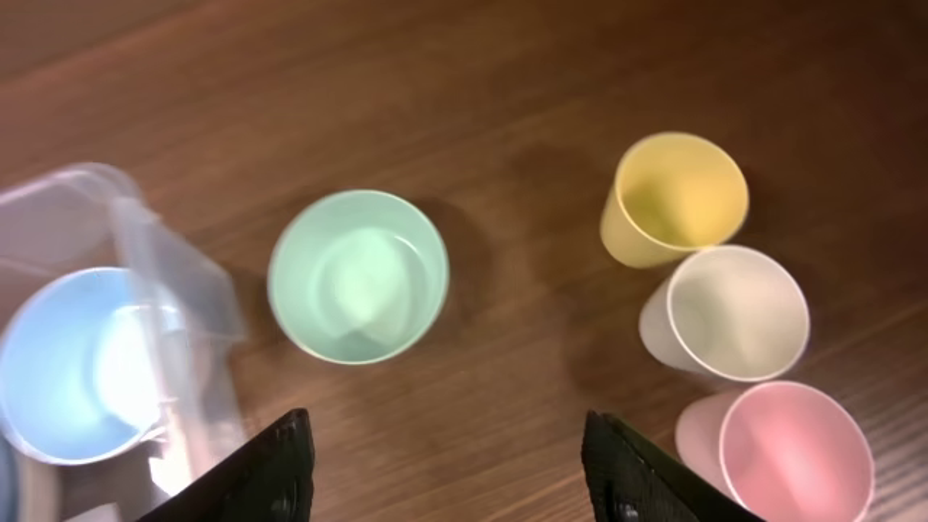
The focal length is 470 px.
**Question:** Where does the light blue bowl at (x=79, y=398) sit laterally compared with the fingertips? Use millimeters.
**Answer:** For the light blue bowl at (x=79, y=398): 261 mm to the left.

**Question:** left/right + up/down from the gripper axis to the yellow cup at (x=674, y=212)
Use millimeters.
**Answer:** To center the yellow cup at (x=674, y=212) on the tool axis, the gripper moves 159 mm to the right and 42 mm down.

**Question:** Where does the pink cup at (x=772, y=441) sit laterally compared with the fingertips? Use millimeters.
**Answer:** For the pink cup at (x=772, y=441): 202 mm to the right.

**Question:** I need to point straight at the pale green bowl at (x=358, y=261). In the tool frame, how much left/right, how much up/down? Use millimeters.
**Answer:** The in-plane displacement from the gripper axis to the pale green bowl at (x=358, y=261) amounts to 80 mm to the left and 82 mm down.

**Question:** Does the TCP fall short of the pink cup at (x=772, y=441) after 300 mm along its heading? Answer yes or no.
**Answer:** no

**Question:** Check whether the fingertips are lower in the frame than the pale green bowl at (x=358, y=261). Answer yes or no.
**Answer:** Yes.

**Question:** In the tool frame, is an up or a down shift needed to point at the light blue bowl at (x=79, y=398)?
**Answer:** For pointing at the light blue bowl at (x=79, y=398), the required vertical shift in the gripper's own frame is down.

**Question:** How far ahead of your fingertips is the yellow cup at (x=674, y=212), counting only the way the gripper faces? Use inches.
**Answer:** It's 10.3 in.

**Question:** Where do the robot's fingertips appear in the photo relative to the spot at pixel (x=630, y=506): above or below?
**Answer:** In the photo, the robot's fingertips are above the spot at pixel (x=630, y=506).

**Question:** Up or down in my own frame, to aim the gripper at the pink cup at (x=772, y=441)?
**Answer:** In the gripper's own frame, the vertical direction toward the pink cup at (x=772, y=441) is down.

